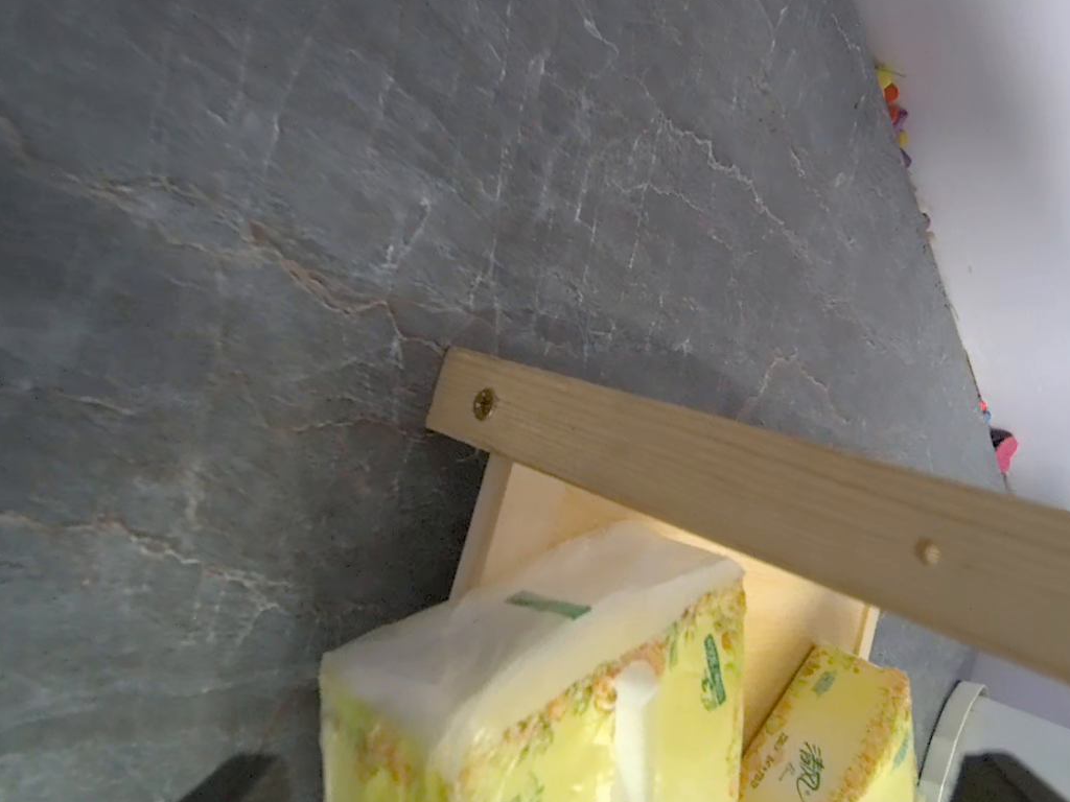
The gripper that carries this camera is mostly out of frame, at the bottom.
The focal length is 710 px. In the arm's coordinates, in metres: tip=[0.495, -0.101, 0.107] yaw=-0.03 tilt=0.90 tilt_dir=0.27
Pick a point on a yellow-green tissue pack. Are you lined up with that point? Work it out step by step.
Yellow-green tissue pack: at (532, 734)
Spot straight below the gripper: (471, 700)
Offset right in the image ≈ 0.009 m
Offset up in the image ≈ -0.010 m
Image right, in the arm's axes = (cos(yaw), sin(yaw)) = (cos(-0.03), sin(-0.03)) = (1.000, -0.030)
Image up, in the arm's axes = (-sin(yaw), cos(yaw)) = (0.030, 1.000)
Move = offset right · image right + offset up · image up = 0.009 · (1.000, -0.030) + (-0.010) · (0.030, 1.000) = (0.009, -0.010) m
New position = tip + move = (0.495, -0.101) + (0.009, -0.010) = (0.504, -0.111) m
Distance to move = √(0.009² + (-0.010)²) = 0.013 m
Lined up (within 0.02 m)? 0.013 < 0.02, so yes
